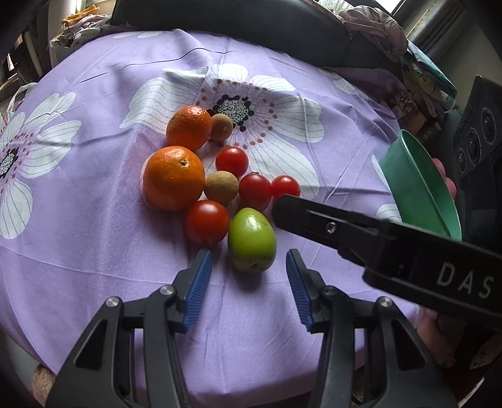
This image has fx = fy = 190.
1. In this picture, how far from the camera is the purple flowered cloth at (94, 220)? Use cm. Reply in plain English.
The depth of the purple flowered cloth at (94, 220) is 9 cm.
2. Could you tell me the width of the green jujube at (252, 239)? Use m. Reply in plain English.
Edge to edge, the green jujube at (252, 239) spans 0.03 m.
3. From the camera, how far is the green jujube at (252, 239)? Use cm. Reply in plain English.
Looking through the camera, the green jujube at (252, 239) is about 12 cm away.
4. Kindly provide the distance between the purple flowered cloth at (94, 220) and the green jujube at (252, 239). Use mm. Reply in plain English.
The estimated distance from the green jujube at (252, 239) to the purple flowered cloth at (94, 220) is 105 mm.
